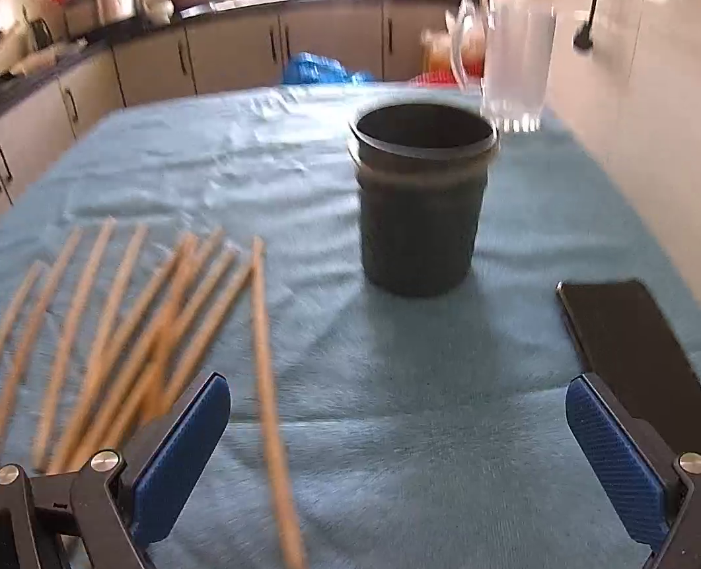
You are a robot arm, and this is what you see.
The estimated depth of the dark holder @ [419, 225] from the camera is 20 cm.
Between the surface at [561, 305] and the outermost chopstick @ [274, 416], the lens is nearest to the outermost chopstick @ [274, 416].
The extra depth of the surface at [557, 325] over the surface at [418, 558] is 8 cm.
